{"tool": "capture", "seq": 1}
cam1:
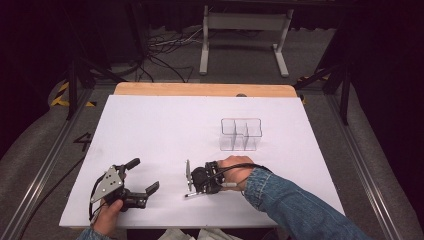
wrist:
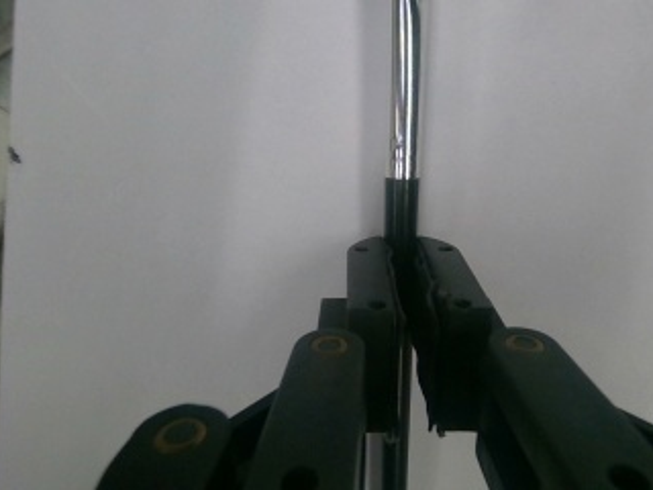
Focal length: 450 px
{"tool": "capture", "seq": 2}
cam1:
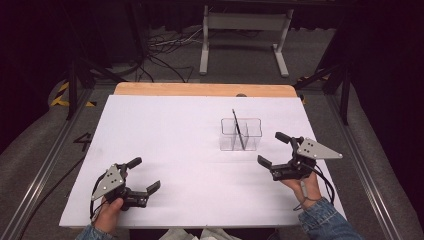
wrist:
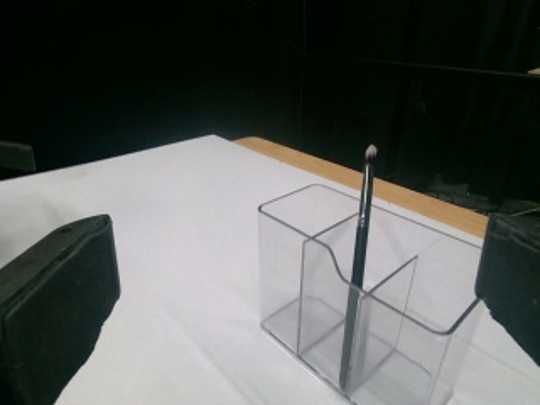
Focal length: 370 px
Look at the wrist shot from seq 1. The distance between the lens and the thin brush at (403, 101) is 0.098 m.
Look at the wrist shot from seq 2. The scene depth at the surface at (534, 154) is 1.800 m.
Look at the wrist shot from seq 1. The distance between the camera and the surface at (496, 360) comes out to 0.063 m.
